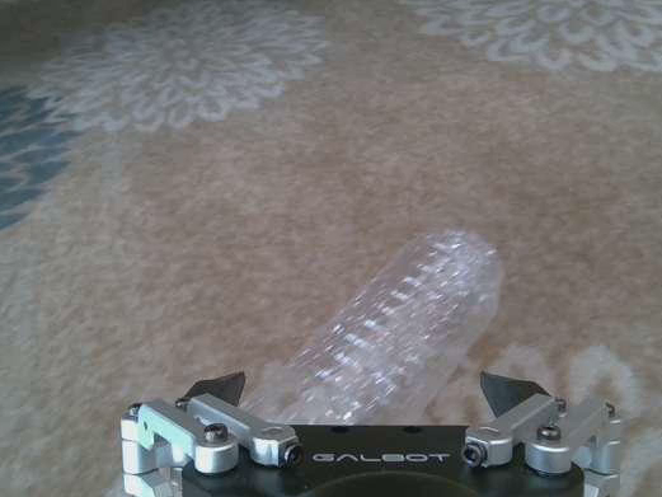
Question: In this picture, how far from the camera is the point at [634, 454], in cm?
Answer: 23.3 cm

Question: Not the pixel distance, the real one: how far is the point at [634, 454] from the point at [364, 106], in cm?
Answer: 36.0 cm

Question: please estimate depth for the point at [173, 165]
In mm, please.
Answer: 435 mm

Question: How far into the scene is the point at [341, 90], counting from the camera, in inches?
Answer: 19.8 in

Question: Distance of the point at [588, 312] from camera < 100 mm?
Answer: no

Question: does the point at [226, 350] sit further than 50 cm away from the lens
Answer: no

